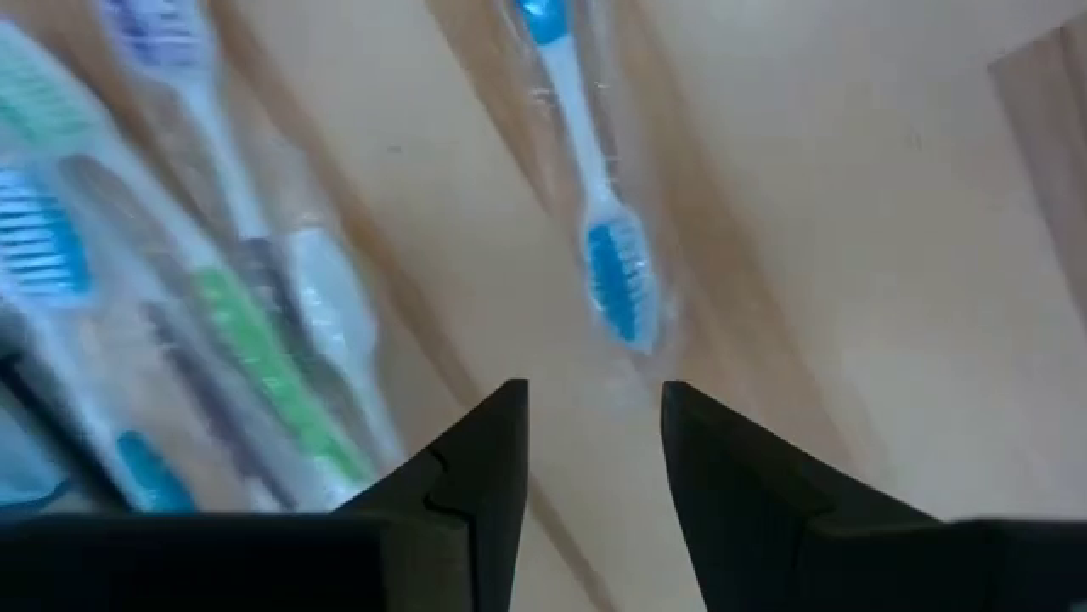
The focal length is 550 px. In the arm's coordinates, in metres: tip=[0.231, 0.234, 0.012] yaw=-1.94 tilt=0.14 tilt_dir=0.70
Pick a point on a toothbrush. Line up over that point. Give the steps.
Toothbrush: at (624, 291)
Where the gripper would land: (599, 355)
Error right in the picture ≈ 0.005 m
Error up in the picture ≈ 0.018 m
Picture right, in the arm's axes = (cos(yaw), sin(yaw)) = (cos(-1.94), sin(-1.94)) = (-0.361, -0.933)
Picture up, in the arm's axes = (-sin(yaw), cos(yaw)) = (0.933, -0.361)
Move = error right × picture right + error up × picture up = 0.005 × (-0.361, -0.933) + 0.018 × (0.933, -0.361) = (0.015, -0.011) m
New position = tip + move = (0.231, 0.234) + (0.015, -0.011) = (0.246, 0.223) m
Length of the move = √(0.015² + (-0.011)²) = 0.019 m
Lined up to begin with (within 0.02 m)? 0.019 < 0.02, so yes
